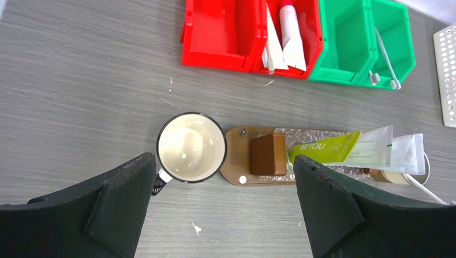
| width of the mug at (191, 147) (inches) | 3.4 |
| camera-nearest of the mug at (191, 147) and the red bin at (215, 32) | mug |
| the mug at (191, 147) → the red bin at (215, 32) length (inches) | 9.4 |
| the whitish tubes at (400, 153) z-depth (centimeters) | 28.8 |
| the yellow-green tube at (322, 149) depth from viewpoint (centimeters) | 28.4 |
